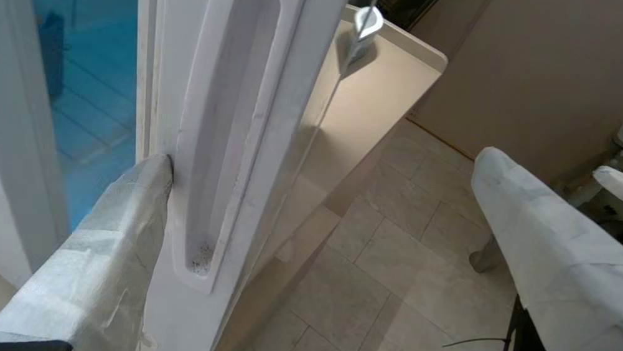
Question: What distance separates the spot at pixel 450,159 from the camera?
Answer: Measured from the camera, the spot at pixel 450,159 is 2.28 m away.

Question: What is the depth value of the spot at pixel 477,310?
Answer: The camera depth at the spot at pixel 477,310 is 1.68 m.

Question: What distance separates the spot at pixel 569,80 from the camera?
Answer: The camera depth at the spot at pixel 569,80 is 1.78 m.

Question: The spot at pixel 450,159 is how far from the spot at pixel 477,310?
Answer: Straight-line distance, the spot at pixel 477,310 to the spot at pixel 450,159: 0.88 m.

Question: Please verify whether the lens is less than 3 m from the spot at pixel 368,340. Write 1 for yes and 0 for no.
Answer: 1

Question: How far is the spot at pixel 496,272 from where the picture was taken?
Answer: The z-distance from the camera to the spot at pixel 496,272 is 1.86 m.

